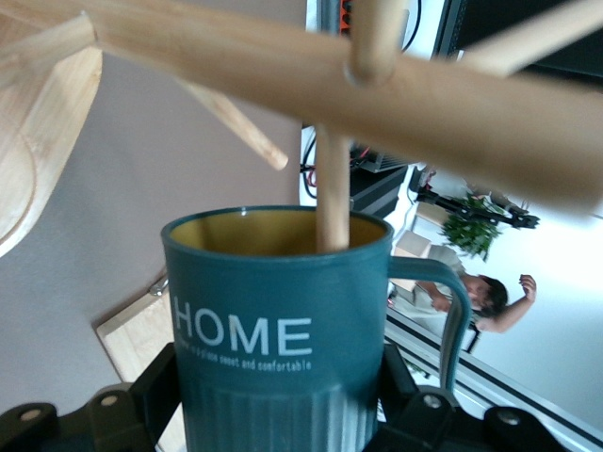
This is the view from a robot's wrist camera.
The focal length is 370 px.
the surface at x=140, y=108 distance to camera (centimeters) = 29.8
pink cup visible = N.
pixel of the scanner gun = No scanner gun visible.
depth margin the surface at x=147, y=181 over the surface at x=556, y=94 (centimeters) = 26.6
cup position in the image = x=284, y=320
